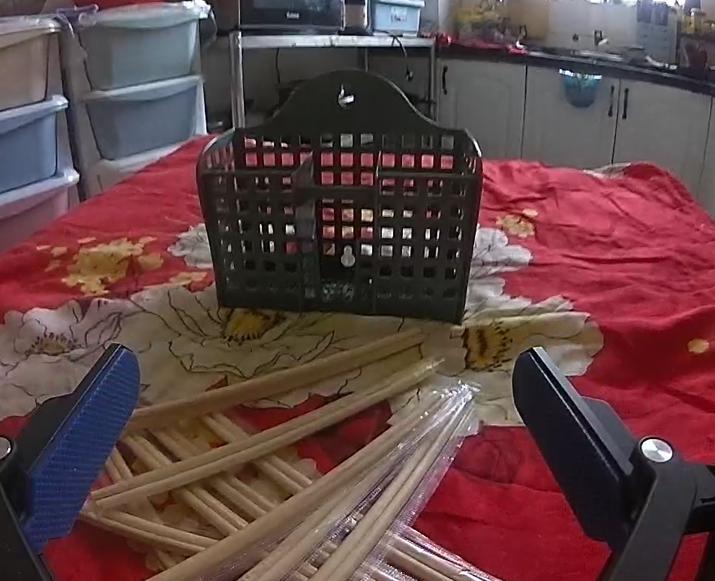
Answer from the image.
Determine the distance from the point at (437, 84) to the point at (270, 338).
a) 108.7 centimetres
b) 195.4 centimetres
b)

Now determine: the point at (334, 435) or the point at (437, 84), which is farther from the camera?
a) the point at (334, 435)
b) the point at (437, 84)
b)

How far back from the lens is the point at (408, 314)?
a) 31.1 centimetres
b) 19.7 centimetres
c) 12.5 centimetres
a)

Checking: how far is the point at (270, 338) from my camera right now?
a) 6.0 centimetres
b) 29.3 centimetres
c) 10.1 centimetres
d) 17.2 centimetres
b)

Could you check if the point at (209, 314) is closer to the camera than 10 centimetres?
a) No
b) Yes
a)

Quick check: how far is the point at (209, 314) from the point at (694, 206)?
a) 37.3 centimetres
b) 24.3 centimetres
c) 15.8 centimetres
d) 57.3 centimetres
d)

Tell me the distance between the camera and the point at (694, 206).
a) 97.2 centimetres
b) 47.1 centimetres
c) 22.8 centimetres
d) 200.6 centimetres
b)

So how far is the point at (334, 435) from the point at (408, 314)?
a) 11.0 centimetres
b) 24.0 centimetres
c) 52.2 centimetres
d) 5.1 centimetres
a)

